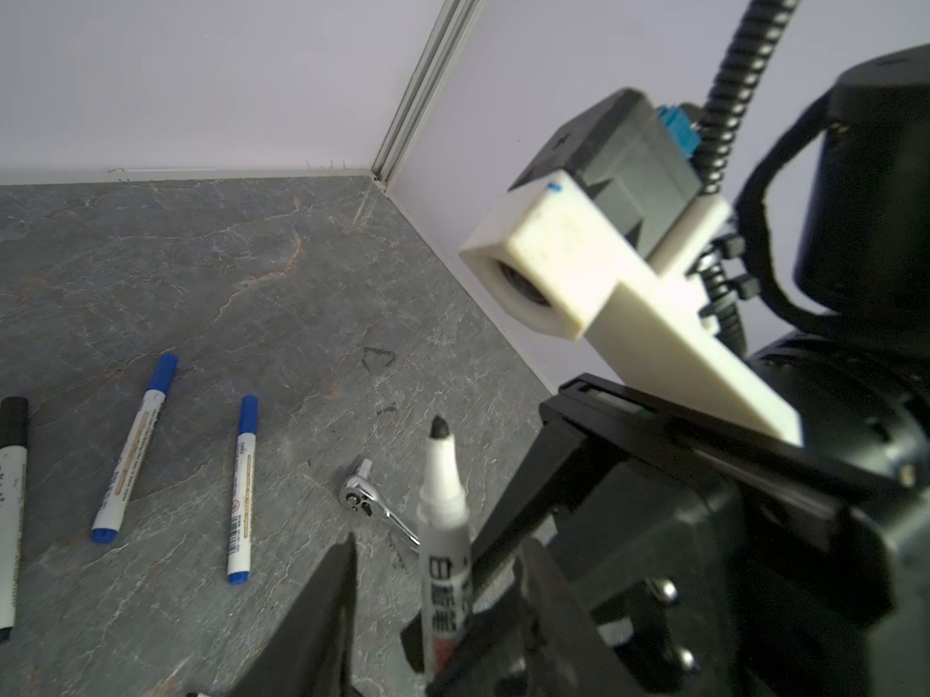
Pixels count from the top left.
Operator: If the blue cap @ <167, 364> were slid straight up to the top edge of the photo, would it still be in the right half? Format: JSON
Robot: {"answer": "no"}
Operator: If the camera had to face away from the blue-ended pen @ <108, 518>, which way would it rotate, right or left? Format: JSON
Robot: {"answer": "right"}
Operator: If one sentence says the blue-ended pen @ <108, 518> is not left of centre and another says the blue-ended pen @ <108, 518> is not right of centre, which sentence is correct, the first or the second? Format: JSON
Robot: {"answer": "the second"}
